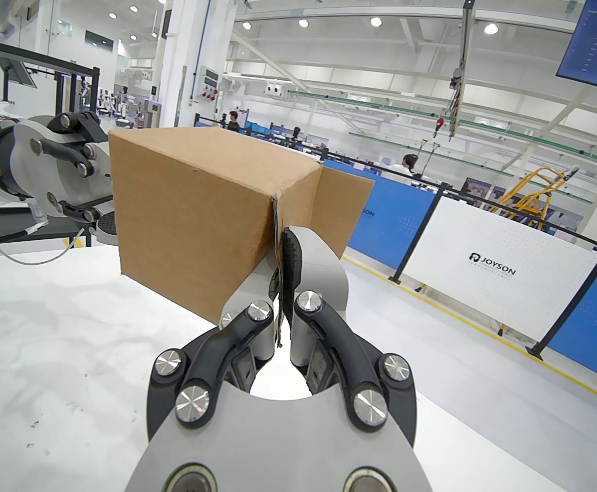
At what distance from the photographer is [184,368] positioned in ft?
0.230

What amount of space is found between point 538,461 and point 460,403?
0.422 metres

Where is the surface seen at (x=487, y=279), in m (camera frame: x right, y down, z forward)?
(1.761, 0.318, 2.300)

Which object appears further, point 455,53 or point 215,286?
point 455,53

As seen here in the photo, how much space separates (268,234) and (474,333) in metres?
2.682

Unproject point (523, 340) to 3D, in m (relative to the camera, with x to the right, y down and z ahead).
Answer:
(2.138, 0.903, 2.291)

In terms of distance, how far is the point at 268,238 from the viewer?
4.41 inches

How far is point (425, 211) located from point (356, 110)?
384.2 cm

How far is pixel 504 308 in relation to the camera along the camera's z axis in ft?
7.421

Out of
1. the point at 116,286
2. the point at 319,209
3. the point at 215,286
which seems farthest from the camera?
the point at 116,286

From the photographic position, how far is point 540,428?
4.286 feet

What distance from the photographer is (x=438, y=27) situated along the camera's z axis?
3.650 meters

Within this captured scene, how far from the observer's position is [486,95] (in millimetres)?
4305

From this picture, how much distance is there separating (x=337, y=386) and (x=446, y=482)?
0.382 meters

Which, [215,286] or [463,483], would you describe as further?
[463,483]

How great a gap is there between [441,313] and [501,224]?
3.206ft

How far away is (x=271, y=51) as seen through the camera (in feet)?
17.712

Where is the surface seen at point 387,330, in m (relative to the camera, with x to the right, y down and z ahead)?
(0.615, 0.609, 1.771)

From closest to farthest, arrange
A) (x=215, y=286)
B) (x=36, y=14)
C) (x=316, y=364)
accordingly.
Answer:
1. (x=316, y=364)
2. (x=215, y=286)
3. (x=36, y=14)

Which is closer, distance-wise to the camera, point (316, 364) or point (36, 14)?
point (316, 364)

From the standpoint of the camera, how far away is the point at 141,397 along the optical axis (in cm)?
27.7

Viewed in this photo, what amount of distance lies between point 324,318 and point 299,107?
20.620 ft

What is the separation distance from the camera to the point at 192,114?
3822 millimetres
